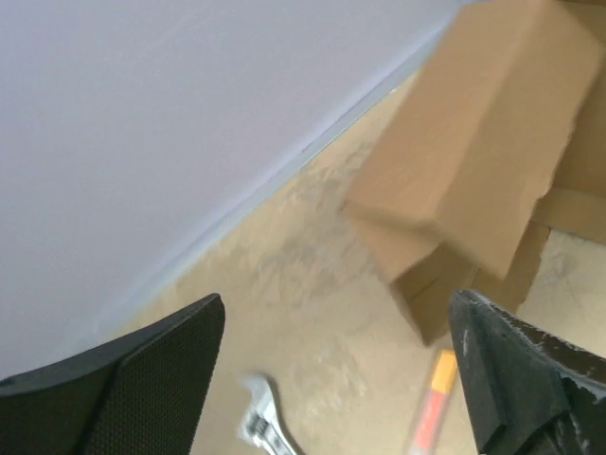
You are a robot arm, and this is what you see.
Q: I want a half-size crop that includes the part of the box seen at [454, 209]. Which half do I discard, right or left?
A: left
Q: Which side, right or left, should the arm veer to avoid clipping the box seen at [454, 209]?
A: left
